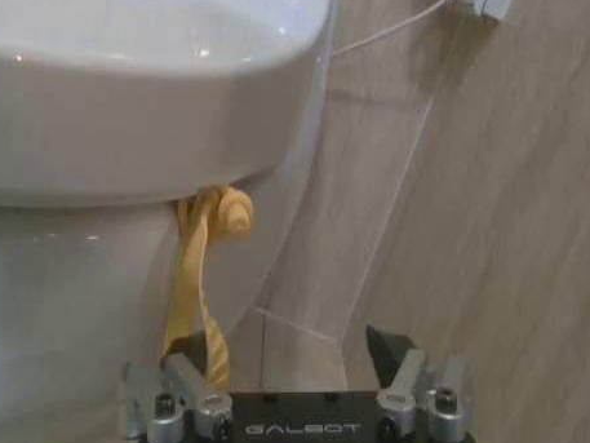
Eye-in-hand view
> Give me the depth of the bowl at pixel (x=1, y=277).
Estimated at 150 mm.
> Need depth of the point at (x=275, y=80) from the camera.
About 218 mm from the camera.
> What's the camera depth reading for the point at (x=568, y=132)?
Estimated at 455 mm.
